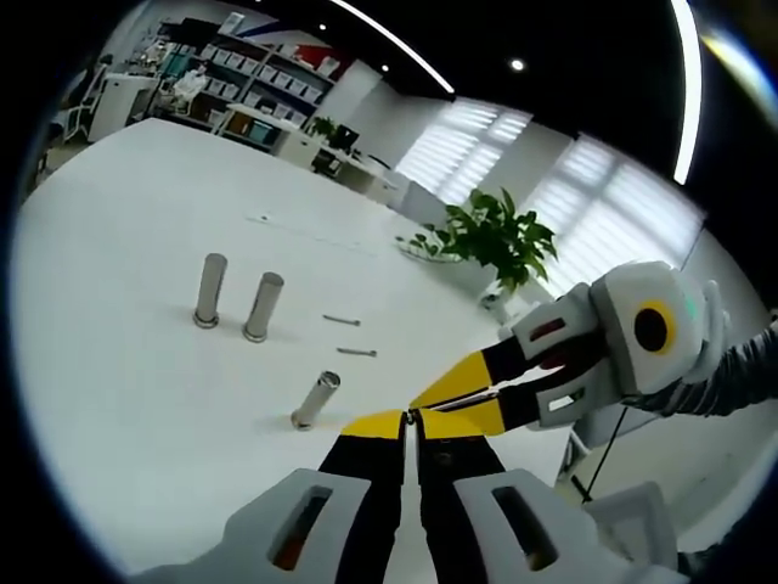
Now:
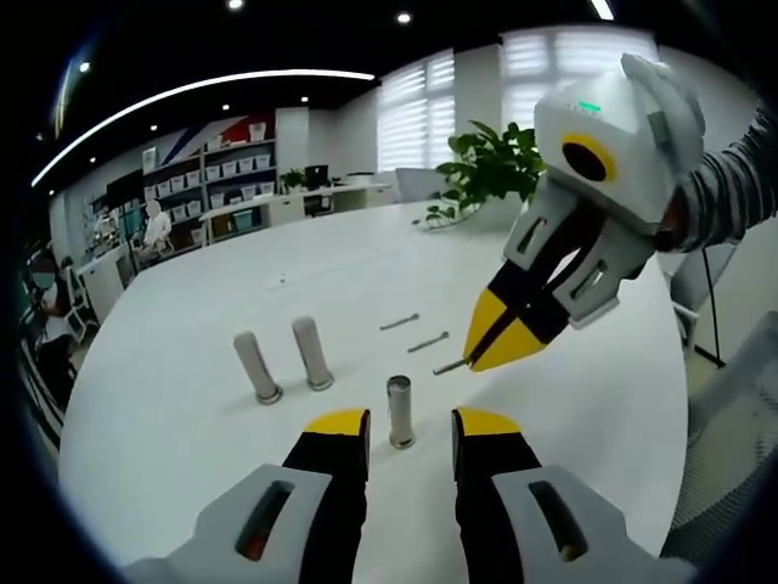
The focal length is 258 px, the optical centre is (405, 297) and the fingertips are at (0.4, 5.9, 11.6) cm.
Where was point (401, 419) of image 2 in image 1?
[315, 406]
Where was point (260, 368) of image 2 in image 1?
[214, 292]
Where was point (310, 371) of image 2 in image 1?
[252, 319]
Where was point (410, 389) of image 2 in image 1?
[335, 388]
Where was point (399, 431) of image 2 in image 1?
[305, 414]
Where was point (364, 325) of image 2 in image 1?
[312, 304]
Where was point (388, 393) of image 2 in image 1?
[318, 382]
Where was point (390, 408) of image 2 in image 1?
[310, 393]
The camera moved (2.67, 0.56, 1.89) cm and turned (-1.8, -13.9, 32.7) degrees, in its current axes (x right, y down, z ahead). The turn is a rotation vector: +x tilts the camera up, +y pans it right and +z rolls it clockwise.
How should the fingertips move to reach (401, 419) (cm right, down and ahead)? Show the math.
Match in image 1: (315, 406)
Lens distortion: large, but it mostly cancels out here
With the camera's turn undone = (315, 406) rotated by (1.8, 13.9, -32.7) degrees = (445, 408)
Disparity in x = 445 - 401 = 44 px
Pixels from centre = 445 - 405 = 40 px
Depth = (focal length · move right - pixels from centre · move ahead) / disparity = (258 · 2.67 - 40 · 1.89) / 44 = (688.86 - 75.6) / 44 = 613.26 / 44 = 13.9 cm
Right of the camera ≈ -0.2 cm
Down from the camera ≈ 7.1 cm
From the fingertips = (right, down, depth) - fingertips = (-0.2, 7.1, 13.9) - (0.4, 5.9, 11.6) = (-0.6, 1.2, 2.3) cm
Between the fingers? no
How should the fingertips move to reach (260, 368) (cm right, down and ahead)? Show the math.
Match in image 1: (214, 292)
Lens distortion: too large to triangulate
Estimated depth ≈ 17.8 cm
Right of the camera ≈ -11.6 cm
Down from the camera ≈ 5.6 cm
From the fingertips = (right, down, depth) - fingertips = (-11.6, 5.6, 17.8) - (0.4, 5.9, 11.6) = (-12.0, -0.3, 6.2) cm
Between the fingers? no
